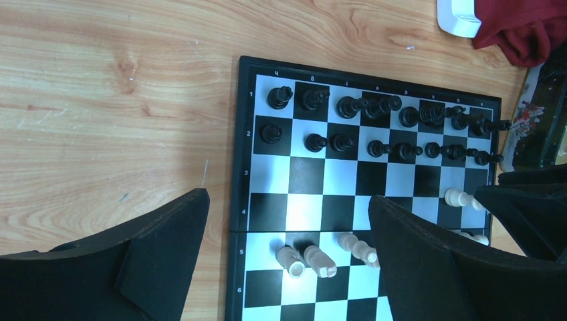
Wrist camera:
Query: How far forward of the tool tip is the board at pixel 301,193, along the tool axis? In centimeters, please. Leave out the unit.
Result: 6
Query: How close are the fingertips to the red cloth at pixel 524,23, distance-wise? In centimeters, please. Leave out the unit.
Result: 30
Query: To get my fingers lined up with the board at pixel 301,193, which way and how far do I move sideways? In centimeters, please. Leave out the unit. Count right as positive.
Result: 1
